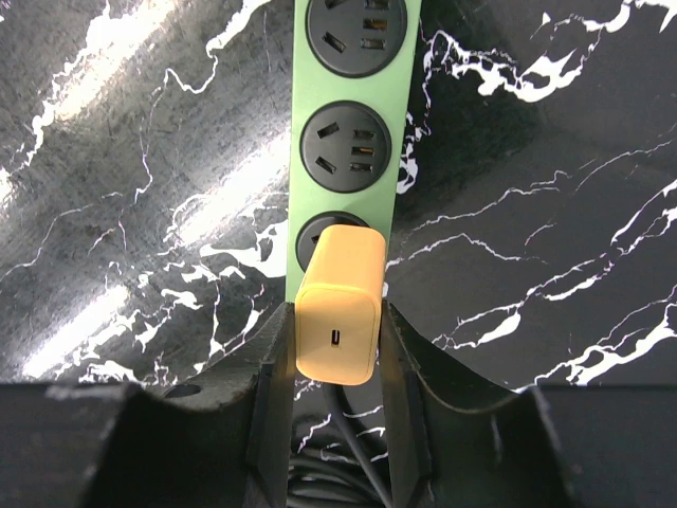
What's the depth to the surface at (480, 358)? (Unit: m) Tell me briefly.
Approximately 0.235 meters.
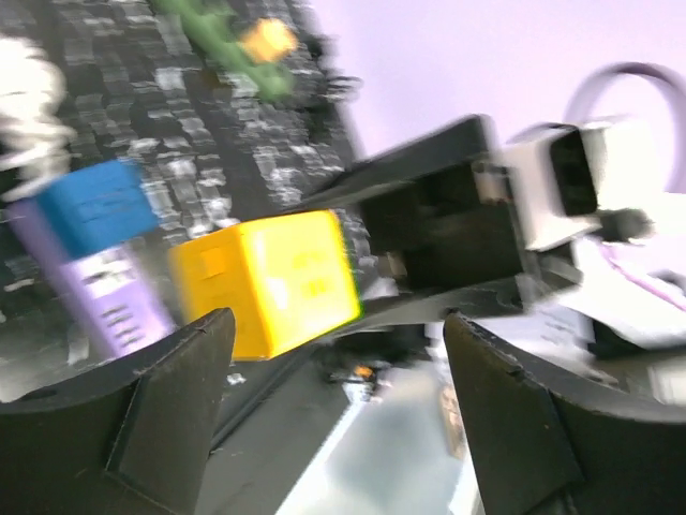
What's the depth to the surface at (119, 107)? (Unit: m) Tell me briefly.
Approximately 0.433 meters.
